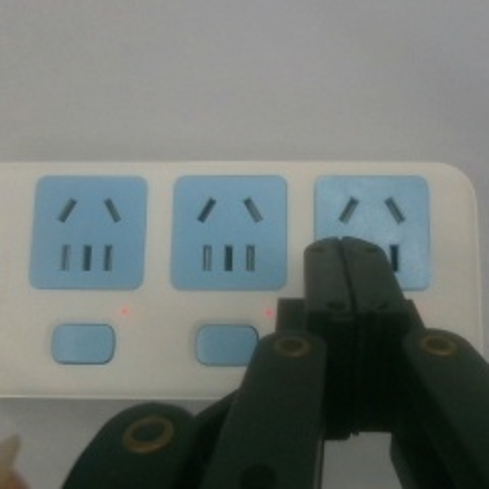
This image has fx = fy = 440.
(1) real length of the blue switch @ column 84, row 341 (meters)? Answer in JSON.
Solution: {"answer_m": 0.02}
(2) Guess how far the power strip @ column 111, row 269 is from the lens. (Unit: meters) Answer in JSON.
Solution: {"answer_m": 0.13}
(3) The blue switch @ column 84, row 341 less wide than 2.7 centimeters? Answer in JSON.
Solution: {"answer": true}
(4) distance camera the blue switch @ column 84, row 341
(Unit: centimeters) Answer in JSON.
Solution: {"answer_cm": 13}
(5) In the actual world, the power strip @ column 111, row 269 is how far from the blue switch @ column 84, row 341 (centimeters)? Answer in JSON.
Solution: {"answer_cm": 2}
